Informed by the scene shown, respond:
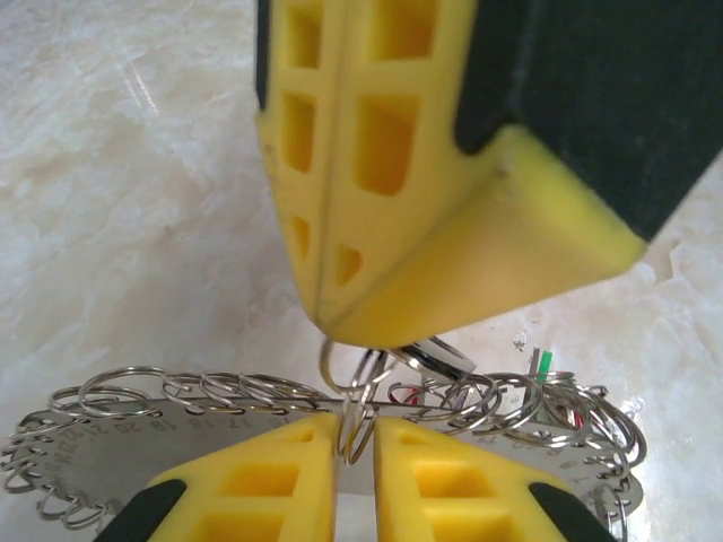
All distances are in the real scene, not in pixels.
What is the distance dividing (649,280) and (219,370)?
0.753ft

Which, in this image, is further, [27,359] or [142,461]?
[27,359]

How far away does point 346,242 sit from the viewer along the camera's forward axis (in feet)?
0.176

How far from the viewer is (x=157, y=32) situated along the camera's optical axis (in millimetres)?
438

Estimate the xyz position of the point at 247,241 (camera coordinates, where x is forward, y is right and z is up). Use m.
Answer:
(0.273, -0.065, 0.021)

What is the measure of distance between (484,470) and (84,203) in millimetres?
322

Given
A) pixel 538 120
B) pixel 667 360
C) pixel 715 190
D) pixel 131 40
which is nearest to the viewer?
pixel 538 120

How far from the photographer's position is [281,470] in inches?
2.82

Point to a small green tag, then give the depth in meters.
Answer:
(542, 361), 0.213 meters

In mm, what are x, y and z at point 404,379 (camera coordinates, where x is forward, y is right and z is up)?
(214, 25, -51)

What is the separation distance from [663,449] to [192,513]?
0.205 meters

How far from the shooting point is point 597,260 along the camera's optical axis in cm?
5.0

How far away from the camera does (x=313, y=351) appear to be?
227mm

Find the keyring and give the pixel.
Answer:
(121, 394)

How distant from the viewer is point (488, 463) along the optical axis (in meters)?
0.070

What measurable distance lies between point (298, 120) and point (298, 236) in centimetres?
1.7

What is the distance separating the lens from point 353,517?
0.599ft

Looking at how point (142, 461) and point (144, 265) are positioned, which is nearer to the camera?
point (142, 461)

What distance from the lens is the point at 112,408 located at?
11.0 centimetres
